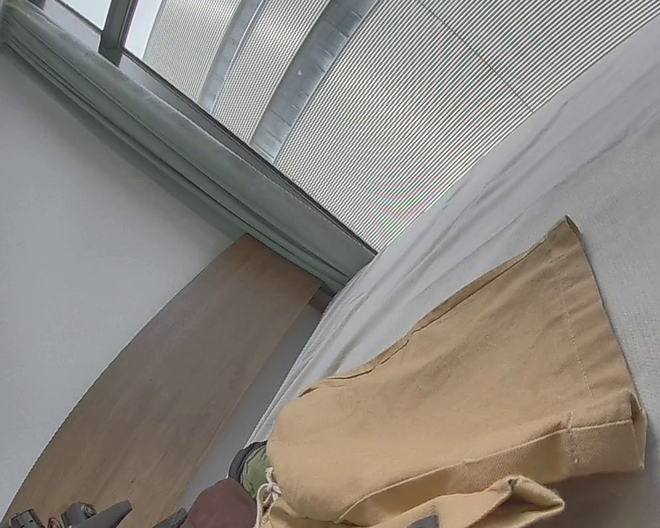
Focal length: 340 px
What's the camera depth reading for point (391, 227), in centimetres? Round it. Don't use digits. One hundred thirty-two centimetres
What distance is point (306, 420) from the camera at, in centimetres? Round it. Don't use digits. Thirty-five centimetres
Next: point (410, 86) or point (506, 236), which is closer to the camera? Point (506, 236)
